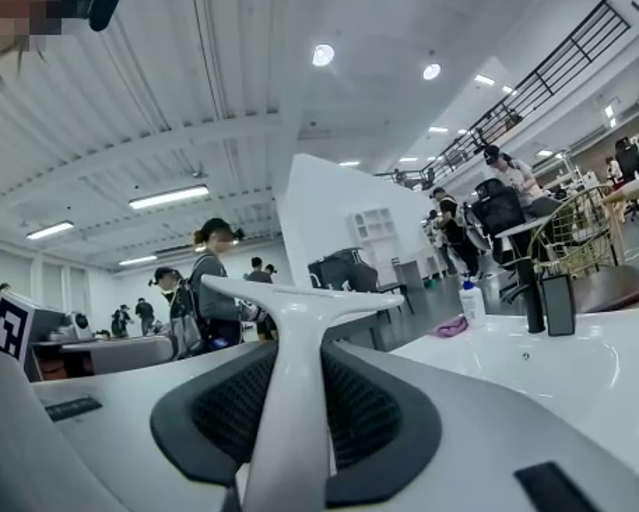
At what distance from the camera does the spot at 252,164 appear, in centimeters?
It's 280.1 centimeters away.
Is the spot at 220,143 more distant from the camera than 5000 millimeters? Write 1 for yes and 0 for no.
0
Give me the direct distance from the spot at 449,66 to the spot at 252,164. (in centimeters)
My estimate is 619.0 centimeters.
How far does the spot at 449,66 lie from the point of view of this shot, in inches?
Maybe 159.5 inches.
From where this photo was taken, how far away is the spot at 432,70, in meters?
Somewhere near 3.701 meters.
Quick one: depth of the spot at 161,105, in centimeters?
It's about 134.0 centimeters away.
